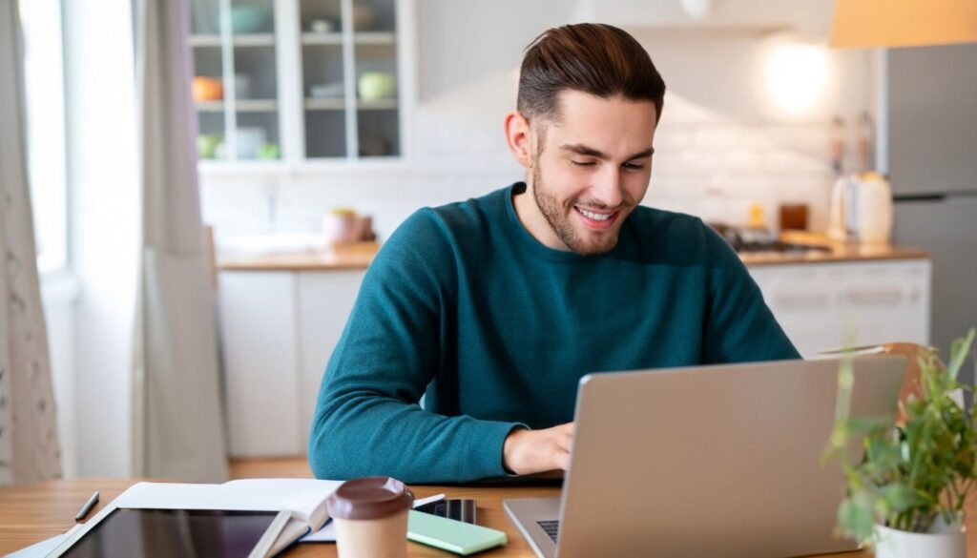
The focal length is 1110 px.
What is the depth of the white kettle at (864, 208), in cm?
423.0
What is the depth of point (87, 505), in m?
1.396
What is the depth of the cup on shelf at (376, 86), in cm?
446.5
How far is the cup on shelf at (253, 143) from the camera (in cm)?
444.9
